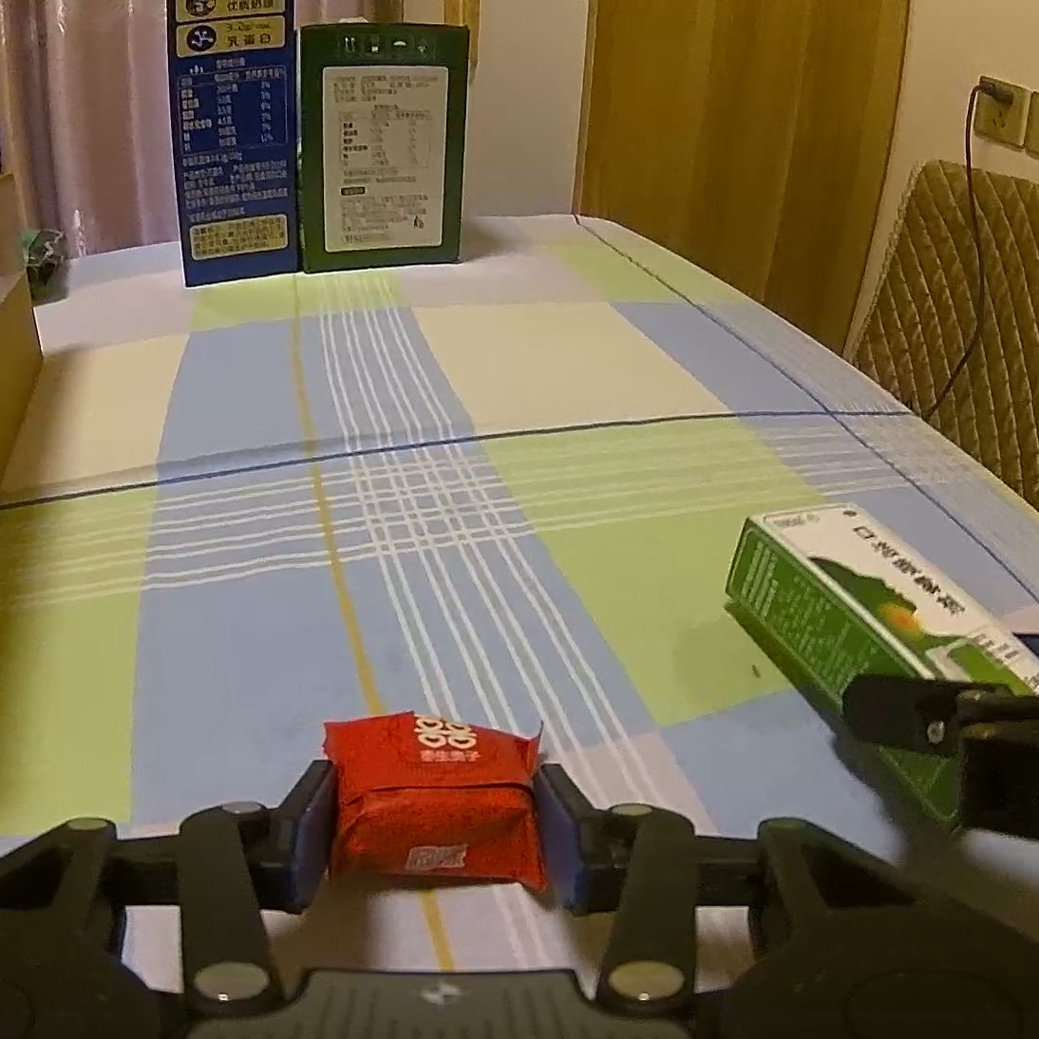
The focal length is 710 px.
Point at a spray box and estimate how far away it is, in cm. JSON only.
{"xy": [834, 589], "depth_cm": 17.9}
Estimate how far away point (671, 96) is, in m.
0.60
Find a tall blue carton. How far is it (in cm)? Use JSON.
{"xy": [227, 48], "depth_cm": 35.7}
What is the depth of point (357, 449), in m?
0.30
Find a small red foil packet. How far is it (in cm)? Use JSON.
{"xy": [433, 795], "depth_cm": 13.7}
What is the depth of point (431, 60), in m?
0.40
